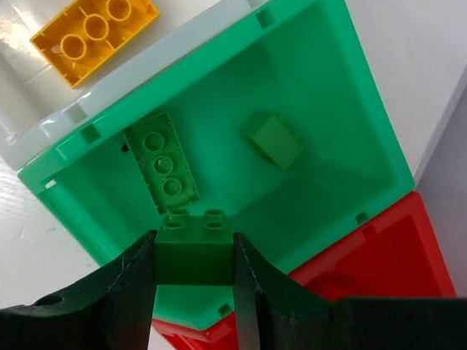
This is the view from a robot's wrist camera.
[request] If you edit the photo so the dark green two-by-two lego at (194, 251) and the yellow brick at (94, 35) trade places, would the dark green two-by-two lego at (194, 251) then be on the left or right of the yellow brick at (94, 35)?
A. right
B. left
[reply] B
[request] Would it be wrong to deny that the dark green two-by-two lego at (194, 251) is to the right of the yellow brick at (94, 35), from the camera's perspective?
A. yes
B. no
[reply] A
